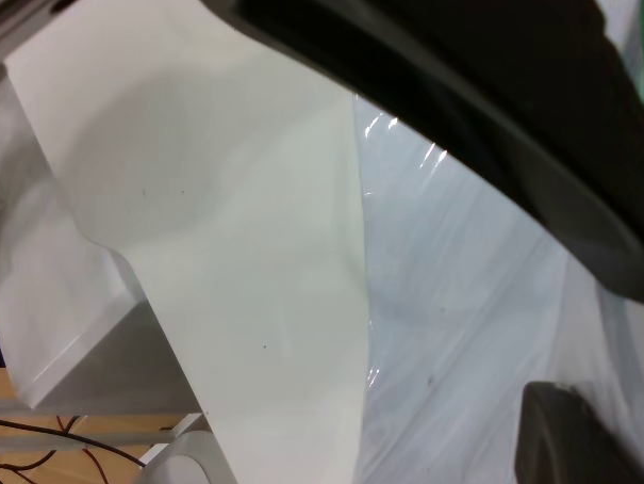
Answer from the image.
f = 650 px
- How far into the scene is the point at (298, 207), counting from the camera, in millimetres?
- around 364 mm
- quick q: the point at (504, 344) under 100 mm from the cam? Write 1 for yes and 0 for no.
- 0
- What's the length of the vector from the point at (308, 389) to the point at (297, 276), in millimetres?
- around 61 mm
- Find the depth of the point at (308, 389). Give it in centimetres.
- around 33.6 cm
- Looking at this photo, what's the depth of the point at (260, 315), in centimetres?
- around 36.3 cm
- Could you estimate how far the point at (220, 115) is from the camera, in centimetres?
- around 41.1 cm
